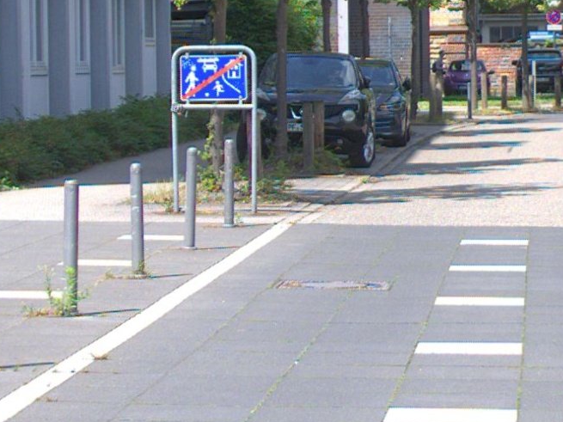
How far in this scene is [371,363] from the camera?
1509cm

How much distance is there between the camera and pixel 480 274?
2122 cm

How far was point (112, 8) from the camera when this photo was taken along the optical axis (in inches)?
2138

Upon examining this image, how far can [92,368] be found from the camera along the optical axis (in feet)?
48.4

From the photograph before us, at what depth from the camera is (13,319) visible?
17.3 m

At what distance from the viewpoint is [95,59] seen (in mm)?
50055

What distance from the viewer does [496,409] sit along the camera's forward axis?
13.0 meters

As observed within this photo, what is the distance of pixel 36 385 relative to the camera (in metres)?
13.9

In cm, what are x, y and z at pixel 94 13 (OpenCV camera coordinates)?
(-317, -333, 5007)

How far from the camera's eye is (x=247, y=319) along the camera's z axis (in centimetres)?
1723
